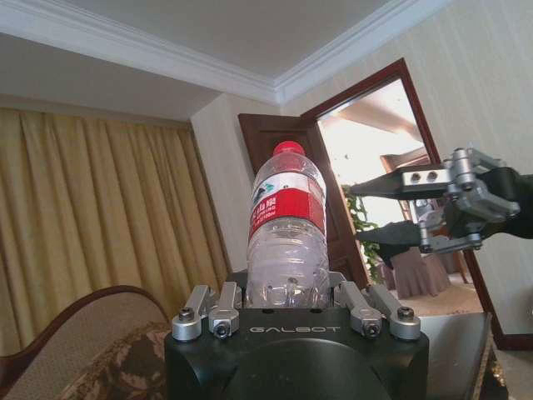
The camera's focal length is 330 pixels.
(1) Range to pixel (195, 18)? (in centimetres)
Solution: 197
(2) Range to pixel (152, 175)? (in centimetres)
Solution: 275
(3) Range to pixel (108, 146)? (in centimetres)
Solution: 255
